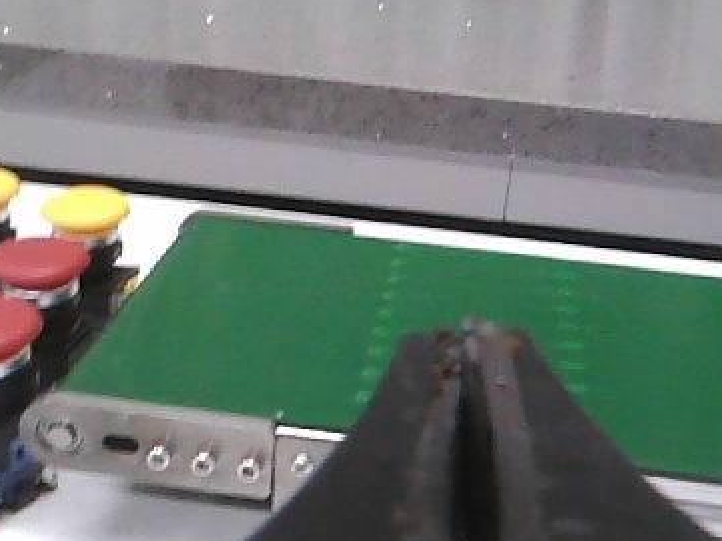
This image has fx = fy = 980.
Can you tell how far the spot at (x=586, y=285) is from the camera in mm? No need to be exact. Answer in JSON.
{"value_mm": 432}
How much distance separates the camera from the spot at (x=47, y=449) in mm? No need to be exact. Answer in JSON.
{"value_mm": 332}
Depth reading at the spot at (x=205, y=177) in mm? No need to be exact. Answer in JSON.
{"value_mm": 638}
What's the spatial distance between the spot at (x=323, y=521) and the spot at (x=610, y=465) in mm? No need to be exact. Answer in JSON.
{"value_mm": 26}
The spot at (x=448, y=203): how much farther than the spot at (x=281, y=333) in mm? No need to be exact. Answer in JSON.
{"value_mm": 254}
